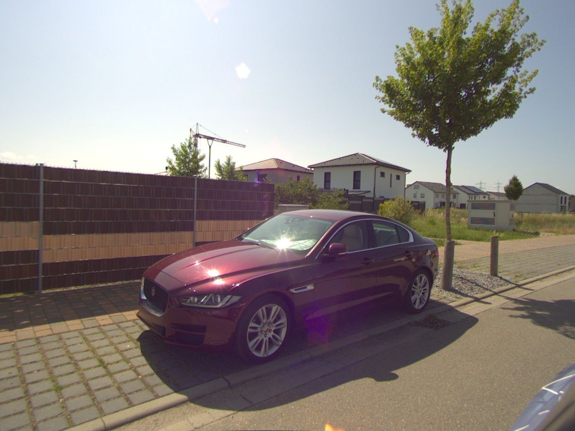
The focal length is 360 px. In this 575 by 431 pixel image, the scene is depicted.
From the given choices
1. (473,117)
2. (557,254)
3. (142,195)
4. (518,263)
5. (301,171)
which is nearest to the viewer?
(142,195)

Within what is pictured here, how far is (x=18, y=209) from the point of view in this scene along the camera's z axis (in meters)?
4.90

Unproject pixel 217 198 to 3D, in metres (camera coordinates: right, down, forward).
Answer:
(-1.42, -0.33, 7.07)

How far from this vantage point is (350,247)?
4127 mm

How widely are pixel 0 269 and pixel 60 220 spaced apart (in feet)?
3.22

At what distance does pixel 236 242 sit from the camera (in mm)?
4272

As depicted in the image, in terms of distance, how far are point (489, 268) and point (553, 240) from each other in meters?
9.44

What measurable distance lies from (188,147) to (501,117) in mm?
14226

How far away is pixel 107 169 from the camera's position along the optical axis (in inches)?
224

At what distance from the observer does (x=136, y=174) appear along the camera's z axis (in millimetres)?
6001

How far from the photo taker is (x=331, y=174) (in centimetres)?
4742

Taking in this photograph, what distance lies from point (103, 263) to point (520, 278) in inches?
323

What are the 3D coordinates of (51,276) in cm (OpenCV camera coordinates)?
(-360, 90, 525)

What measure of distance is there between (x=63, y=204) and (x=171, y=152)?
44.5 ft

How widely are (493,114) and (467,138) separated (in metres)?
0.74

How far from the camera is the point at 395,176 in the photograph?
48659 millimetres

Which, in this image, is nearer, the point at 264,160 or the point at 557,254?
the point at 557,254

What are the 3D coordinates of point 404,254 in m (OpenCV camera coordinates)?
(1.60, 0.52, 5.00)

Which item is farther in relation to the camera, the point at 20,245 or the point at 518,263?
the point at 518,263

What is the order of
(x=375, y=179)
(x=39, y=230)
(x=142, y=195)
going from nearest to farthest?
(x=39, y=230) → (x=142, y=195) → (x=375, y=179)

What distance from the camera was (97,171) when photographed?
560 centimetres

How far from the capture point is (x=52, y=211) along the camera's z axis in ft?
17.0

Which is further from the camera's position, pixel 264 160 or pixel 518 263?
pixel 264 160
